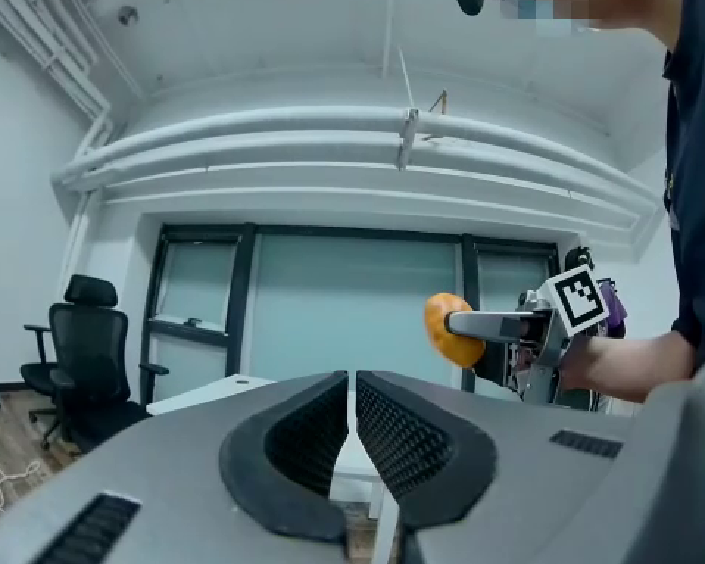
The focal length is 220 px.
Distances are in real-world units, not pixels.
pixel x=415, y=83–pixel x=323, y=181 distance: 1.27 m
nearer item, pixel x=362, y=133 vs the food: the food
